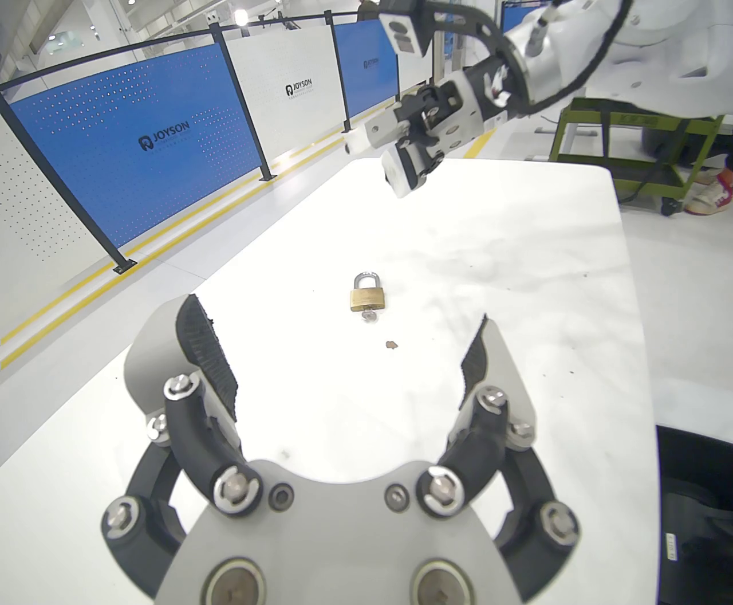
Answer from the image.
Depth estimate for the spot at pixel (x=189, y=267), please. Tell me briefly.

The spot at pixel (x=189, y=267) sits about 171 cm away.

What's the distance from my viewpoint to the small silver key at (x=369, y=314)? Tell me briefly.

The camera is 35 cm from the small silver key at (x=369, y=314).

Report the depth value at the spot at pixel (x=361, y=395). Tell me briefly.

Roughly 28 cm.

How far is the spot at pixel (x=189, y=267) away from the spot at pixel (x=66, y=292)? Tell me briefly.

Around 77 cm, point to point.

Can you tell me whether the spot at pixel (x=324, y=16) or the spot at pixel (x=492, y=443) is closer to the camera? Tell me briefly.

That would be the spot at pixel (x=492, y=443).

